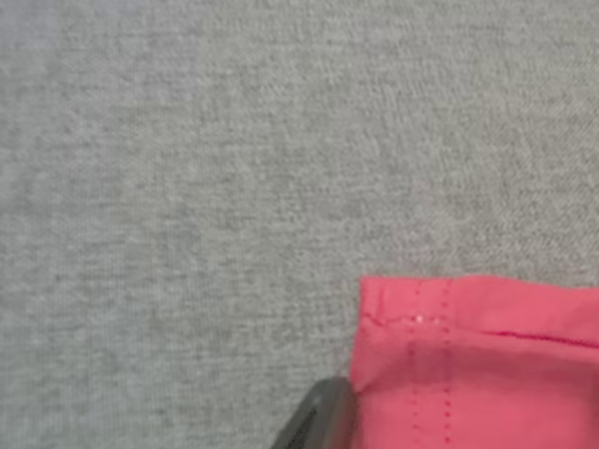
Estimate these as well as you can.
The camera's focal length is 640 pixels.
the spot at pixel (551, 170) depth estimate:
0.125 meters
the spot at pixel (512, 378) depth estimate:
0.100 meters
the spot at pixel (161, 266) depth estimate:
0.116 meters
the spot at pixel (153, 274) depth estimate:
0.115 meters
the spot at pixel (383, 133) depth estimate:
0.132 meters
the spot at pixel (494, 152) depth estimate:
0.128 meters
